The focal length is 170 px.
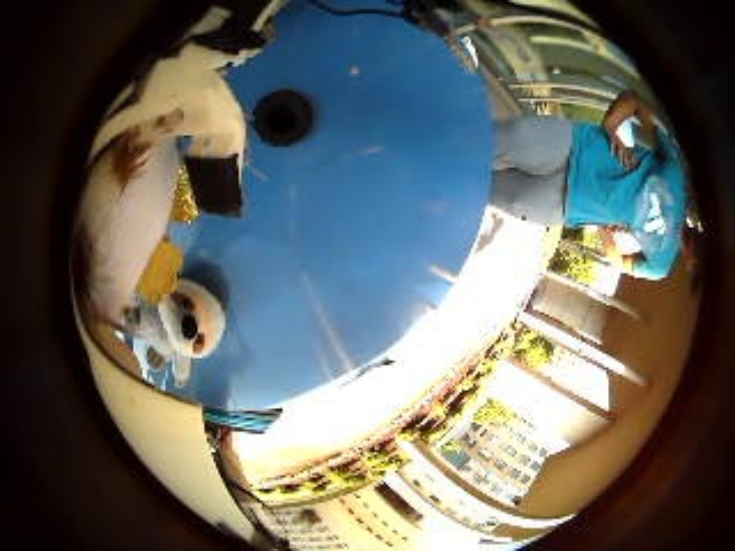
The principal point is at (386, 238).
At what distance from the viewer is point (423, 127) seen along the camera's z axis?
25.4 cm

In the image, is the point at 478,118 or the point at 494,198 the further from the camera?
the point at 494,198

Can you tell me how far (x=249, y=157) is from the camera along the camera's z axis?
5.56 inches

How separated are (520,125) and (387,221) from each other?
561mm

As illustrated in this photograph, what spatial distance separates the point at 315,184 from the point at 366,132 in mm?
102

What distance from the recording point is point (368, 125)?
20.4cm

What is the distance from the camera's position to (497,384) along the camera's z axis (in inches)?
179.12

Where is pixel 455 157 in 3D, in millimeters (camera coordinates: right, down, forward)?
(153, -205, 321)

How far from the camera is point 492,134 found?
381mm

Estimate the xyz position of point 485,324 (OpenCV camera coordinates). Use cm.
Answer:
(247.1, 171.7, 365.0)

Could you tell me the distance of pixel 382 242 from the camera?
0.284 metres

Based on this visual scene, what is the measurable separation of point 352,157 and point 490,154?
420 millimetres

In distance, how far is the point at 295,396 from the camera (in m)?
0.279

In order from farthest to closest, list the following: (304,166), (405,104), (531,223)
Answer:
(531,223) > (405,104) > (304,166)

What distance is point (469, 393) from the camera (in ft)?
13.620

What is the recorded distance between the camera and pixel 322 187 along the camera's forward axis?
202 millimetres

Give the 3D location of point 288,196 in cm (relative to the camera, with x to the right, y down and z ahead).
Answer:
(-11.2, -6.8, 18.2)

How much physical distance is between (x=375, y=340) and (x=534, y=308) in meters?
8.310

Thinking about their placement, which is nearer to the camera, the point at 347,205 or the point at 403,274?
the point at 347,205

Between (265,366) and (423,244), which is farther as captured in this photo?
(423,244)

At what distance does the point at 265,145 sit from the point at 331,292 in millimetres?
217

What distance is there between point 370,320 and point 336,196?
236 mm

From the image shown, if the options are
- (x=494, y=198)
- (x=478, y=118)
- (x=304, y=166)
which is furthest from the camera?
(x=494, y=198)
